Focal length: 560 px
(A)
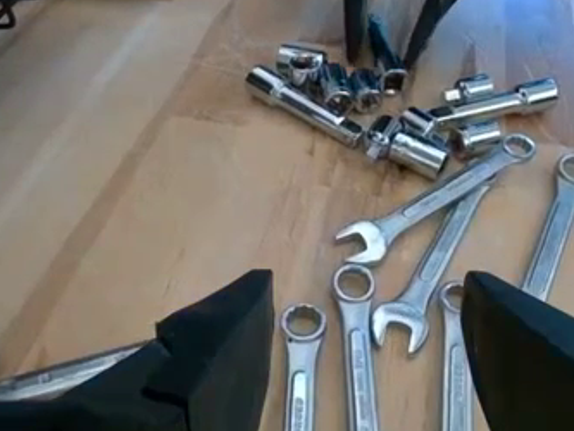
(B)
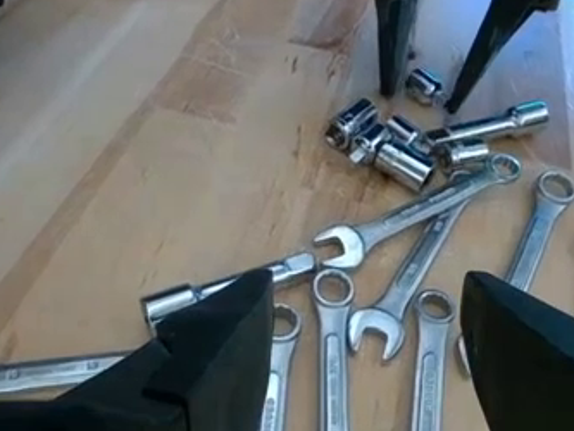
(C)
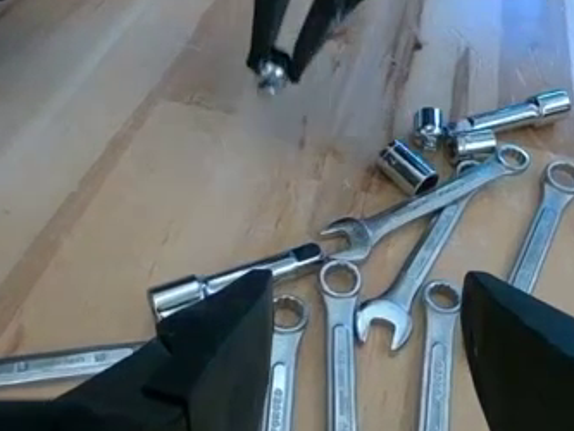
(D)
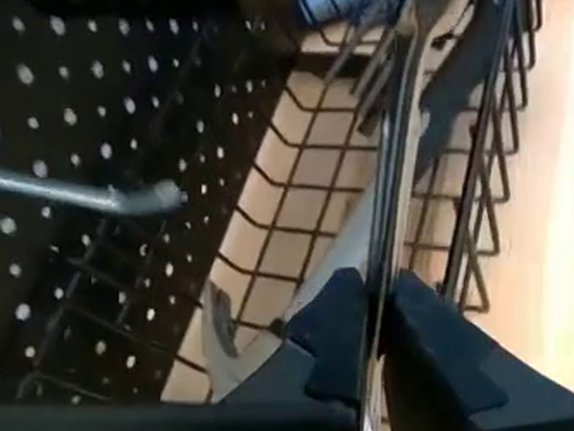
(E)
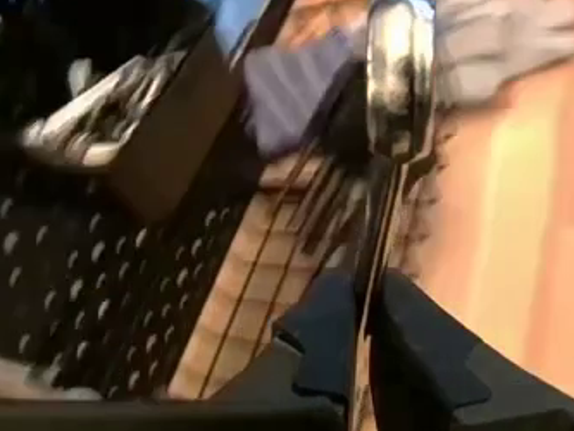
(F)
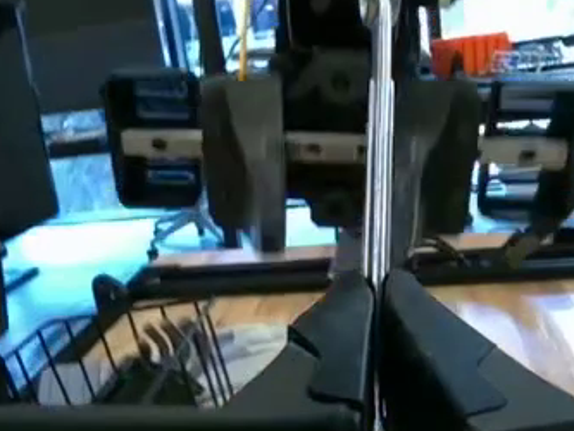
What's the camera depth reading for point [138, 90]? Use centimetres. 22.0 centimetres
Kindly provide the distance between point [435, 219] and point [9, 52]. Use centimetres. 25.7 centimetres
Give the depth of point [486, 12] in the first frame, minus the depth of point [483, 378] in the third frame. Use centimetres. 27.3 centimetres
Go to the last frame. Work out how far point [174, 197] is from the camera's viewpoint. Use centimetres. 24.3 centimetres
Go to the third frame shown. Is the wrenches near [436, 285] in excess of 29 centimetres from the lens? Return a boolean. False
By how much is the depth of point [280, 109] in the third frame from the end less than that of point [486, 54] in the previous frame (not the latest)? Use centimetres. 7.1 centimetres
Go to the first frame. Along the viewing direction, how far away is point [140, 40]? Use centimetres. 34.7 centimetres
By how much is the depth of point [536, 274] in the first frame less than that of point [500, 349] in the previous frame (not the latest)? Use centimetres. 11.8 centimetres
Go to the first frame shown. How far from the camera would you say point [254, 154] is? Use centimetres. 28.2 centimetres
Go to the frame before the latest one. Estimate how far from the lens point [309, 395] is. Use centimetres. 6.2 centimetres
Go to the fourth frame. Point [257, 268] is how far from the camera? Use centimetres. 34.6 centimetres
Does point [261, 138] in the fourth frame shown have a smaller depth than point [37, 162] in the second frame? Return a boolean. False
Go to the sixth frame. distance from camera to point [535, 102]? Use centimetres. 21.2 centimetres
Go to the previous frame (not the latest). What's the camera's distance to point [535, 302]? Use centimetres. 35.6 centimetres
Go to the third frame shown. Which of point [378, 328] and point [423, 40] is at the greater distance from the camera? Point [423, 40]
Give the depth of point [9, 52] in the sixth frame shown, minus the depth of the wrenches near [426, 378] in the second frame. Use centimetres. 10.8 centimetres
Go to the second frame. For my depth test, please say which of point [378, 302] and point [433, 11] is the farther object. Point [433, 11]
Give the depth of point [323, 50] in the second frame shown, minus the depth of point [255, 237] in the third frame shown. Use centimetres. 9.7 centimetres
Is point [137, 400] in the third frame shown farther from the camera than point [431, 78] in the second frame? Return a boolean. False
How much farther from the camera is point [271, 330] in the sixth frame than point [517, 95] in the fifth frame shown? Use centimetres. 15.0 centimetres
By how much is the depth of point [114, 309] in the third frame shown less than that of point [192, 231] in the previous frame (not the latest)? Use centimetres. 17.6 centimetres
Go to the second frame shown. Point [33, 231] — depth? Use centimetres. 24.5 centimetres
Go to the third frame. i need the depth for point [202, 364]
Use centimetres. 6.9 centimetres
